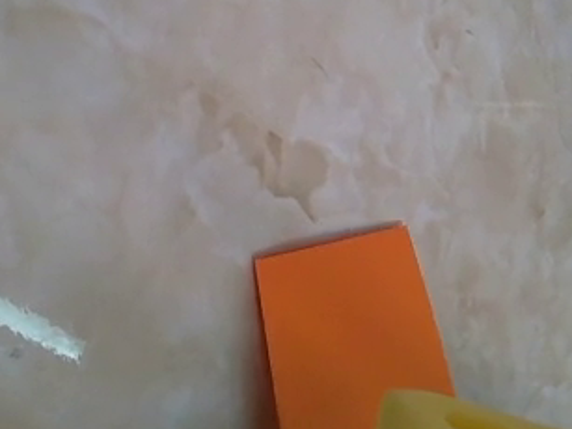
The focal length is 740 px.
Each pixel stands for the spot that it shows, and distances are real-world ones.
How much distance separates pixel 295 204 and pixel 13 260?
12.0 cm

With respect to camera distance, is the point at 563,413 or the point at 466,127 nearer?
the point at 466,127

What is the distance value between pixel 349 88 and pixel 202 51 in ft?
0.269

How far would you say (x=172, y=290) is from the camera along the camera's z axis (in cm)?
24.7

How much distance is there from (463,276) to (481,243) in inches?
0.91

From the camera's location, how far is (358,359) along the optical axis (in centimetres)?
29.3

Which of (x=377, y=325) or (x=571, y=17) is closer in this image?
(x=377, y=325)

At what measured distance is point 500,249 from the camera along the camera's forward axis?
42.1 centimetres

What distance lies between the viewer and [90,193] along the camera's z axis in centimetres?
21.7

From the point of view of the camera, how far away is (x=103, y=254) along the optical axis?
0.224 meters

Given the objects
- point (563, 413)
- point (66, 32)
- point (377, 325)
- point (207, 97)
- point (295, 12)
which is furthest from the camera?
point (563, 413)

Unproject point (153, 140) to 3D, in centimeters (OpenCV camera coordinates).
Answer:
(-4.2, -2.4, 23.2)

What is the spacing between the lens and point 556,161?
18.15 inches

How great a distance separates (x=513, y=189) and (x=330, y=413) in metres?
0.197

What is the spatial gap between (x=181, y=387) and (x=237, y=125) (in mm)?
93

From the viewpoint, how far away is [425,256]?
36.6 centimetres

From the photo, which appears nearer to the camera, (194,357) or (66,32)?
(66,32)

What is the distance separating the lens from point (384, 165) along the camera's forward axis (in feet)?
1.083

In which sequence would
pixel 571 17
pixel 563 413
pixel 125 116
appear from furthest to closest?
pixel 563 413 → pixel 571 17 → pixel 125 116

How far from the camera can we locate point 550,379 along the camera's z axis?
49.6 centimetres

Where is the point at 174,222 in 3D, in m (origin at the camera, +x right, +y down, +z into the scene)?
(-0.037, 0.003, 0.244)

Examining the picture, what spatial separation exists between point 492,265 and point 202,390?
0.209 metres

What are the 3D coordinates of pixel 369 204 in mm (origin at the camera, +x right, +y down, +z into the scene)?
(35, -5, 325)
